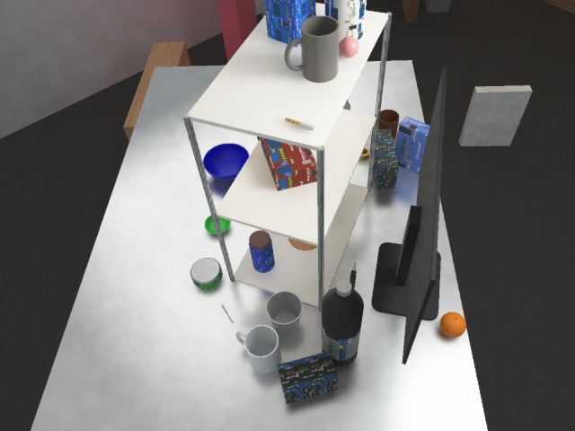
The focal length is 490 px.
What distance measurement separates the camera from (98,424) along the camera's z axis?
1122mm

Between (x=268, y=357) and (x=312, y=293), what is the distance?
9.68 inches

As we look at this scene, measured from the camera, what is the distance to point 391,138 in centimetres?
151.7

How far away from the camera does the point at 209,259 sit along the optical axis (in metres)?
1.347

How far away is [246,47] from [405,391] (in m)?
0.848

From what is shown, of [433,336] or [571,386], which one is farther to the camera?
[571,386]

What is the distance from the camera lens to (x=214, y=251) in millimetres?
1403

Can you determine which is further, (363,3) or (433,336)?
(433,336)

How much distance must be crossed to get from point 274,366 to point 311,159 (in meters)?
0.501

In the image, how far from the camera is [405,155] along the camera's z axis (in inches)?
59.92

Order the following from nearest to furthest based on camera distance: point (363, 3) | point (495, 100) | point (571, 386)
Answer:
point (363, 3), point (571, 386), point (495, 100)

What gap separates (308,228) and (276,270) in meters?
0.310

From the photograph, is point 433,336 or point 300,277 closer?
point 433,336

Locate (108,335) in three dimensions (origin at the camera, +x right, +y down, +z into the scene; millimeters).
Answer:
(-465, 311, 1260)

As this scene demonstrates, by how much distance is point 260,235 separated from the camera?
126.2cm

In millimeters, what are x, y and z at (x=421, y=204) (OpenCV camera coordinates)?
(316, -26, 1141)

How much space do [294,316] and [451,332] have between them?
388 mm

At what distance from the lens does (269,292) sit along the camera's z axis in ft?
4.300

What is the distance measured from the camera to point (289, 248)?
4.544 ft

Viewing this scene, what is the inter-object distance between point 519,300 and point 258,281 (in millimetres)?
1476

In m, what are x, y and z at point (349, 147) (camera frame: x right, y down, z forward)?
(0.156, -0.170, 1.216)

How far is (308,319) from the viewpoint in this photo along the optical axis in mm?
1256

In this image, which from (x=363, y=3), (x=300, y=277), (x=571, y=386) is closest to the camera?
(x=363, y=3)
